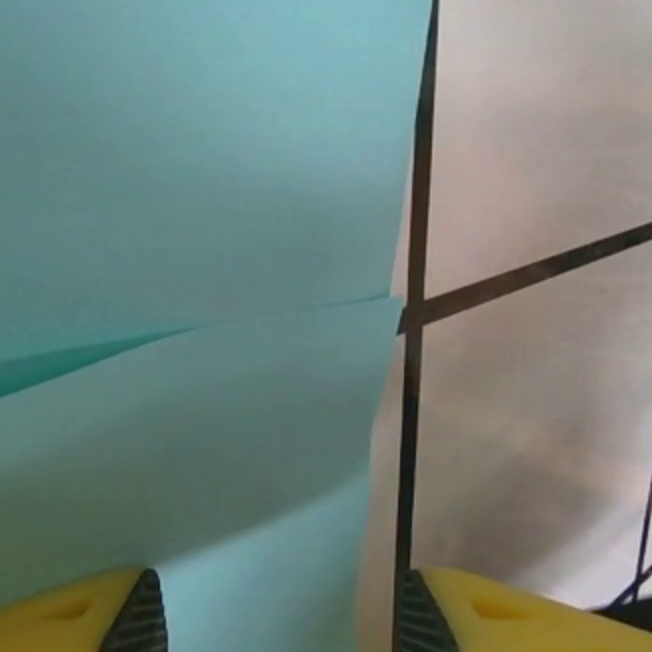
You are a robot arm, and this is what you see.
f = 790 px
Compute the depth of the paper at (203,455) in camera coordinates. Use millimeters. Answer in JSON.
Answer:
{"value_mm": 95}
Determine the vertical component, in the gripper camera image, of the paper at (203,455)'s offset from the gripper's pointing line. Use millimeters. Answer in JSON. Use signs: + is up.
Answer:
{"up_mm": 15}
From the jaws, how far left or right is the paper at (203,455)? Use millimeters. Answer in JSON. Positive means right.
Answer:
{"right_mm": -9}
